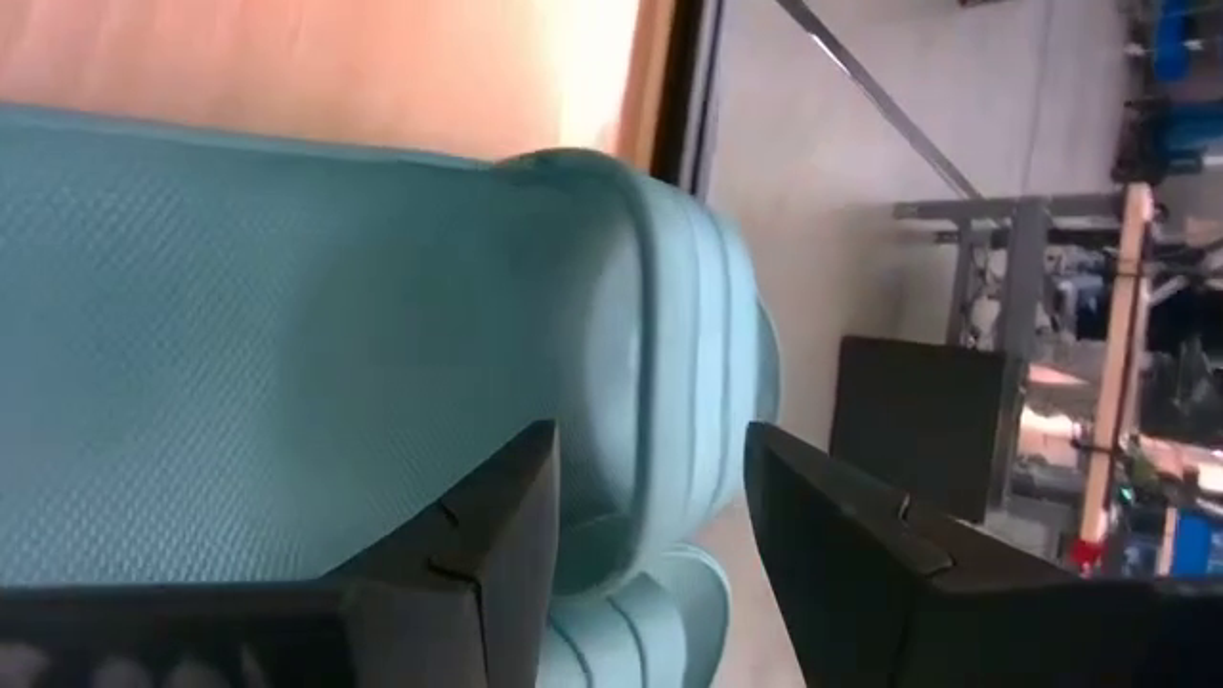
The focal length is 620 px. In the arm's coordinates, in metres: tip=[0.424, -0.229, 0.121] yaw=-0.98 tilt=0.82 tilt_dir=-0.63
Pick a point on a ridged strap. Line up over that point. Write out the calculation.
Ridged strap: at (660, 364)
Where the gripper would land: (488, 399)
Offset right in the image ≈ 0.024 m
Offset up in the image ≈ 0.009 m
Image right, in the arm's axes = (cos(yaw), sin(yaw)) = (cos(-0.98), sin(-0.98)) = (0.557, -0.830)
Image up, in the arm's axes = (-sin(yaw), cos(yaw)) = (0.830, 0.557)
Move = offset right × image right + offset up × image up = 0.024 × (0.557, -0.830) + 0.009 × (0.830, 0.557) = (0.021, -0.015) m
New position = tip + move = (0.424, -0.229) + (0.021, -0.015) = (0.445, -0.244) m
Distance to move = √(0.021² + (-0.015)²) = 0.026 m
Lined up to begin with (within 0.02 m)? 0.026 ≥ 0.02, so no
